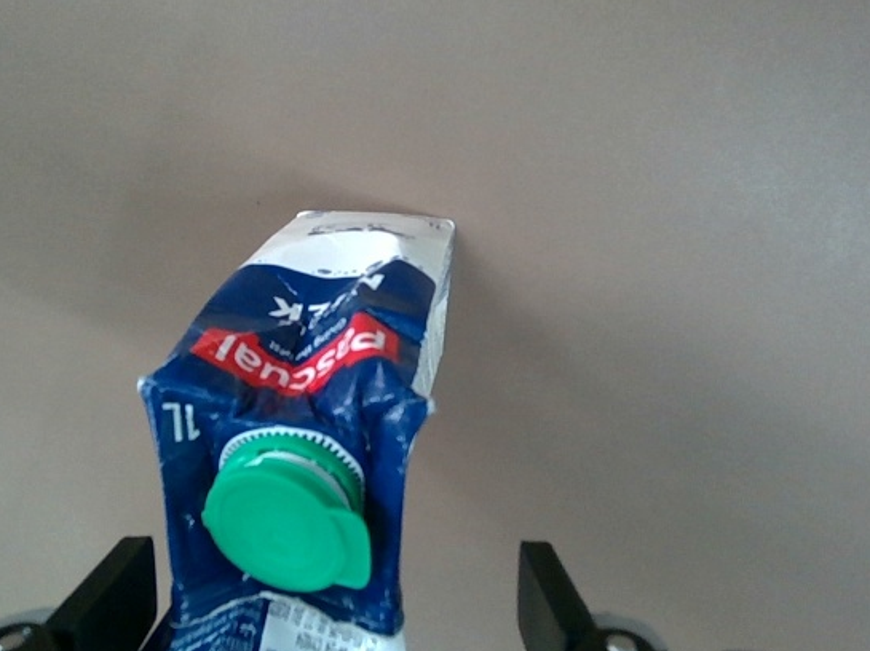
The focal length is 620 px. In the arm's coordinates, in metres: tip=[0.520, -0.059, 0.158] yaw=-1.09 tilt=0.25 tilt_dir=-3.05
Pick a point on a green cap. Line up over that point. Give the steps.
Green cap: pixel (281, 512)
Going straight down, the gripper lands at: (343, 555)
Offset right in the picture ≈ -0.005 m
Offset up in the picture ≈ 0.041 m
Picture right, in the arm's axes = (cos(yaw), sin(yaw)) = (cos(-1.09), sin(-1.09)) = (0.462, -0.887)
Picture up, in the arm's axes = (-sin(yaw), cos(yaw)) = (0.887, 0.462)
Move = offset right * picture right + offset up * picture up = -0.005 * (0.462, -0.887) + 0.041 * (0.887, 0.462) = (0.034, 0.023) m
Goal = tip + move = (0.520, -0.059) + (0.034, 0.023) = (0.554, -0.036) m
Length of the move = sqrt(0.034^2 + 0.023^2) = 0.041 m
Lined up to begin with (within 0.02 m)? 0.041 >= 0.02, so no
